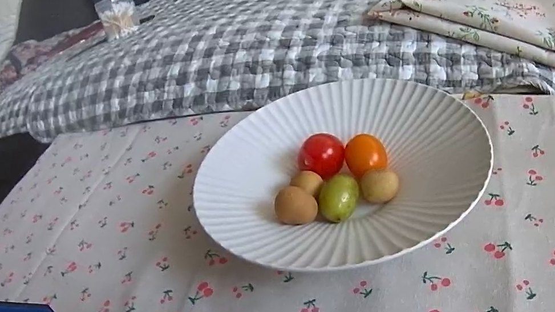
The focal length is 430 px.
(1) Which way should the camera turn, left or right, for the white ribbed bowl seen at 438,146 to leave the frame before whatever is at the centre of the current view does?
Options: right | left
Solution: left
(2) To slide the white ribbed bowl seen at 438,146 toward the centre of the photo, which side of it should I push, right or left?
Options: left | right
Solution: right
